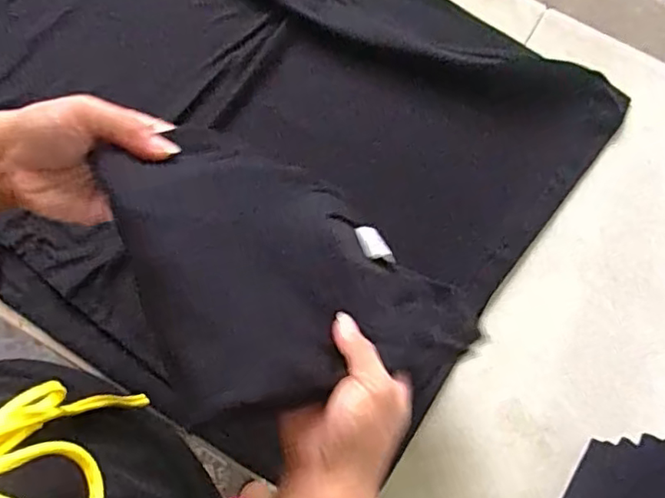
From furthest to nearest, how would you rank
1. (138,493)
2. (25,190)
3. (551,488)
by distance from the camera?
1. (551,488)
2. (25,190)
3. (138,493)

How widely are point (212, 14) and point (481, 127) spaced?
1.079 feet

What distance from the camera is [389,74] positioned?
25.81 inches

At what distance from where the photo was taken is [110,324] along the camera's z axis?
577mm

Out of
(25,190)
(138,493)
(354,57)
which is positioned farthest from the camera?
(354,57)

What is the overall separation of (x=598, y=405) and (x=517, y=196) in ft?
0.72

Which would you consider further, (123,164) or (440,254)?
(440,254)

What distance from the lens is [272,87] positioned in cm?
67.0

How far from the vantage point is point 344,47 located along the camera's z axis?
2.177 ft

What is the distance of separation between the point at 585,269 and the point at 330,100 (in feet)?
1.04

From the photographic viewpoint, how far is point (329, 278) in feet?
1.41

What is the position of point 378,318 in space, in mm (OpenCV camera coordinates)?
(33, 51, 433)

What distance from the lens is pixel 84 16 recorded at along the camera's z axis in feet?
2.32

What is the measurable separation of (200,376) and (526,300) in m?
0.38

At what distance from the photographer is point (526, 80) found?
0.64 meters

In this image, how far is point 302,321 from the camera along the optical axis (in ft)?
1.27

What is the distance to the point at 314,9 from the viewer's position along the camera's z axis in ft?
2.23

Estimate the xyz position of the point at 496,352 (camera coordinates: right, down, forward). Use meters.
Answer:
(0.160, 0.102, 0.583)

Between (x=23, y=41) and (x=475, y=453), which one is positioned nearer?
(x=475, y=453)

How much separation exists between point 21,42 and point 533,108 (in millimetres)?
570

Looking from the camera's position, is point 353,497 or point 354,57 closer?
point 353,497

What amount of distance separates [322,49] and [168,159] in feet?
1.07

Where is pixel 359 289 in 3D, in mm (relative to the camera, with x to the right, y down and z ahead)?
(20, 31, 441)
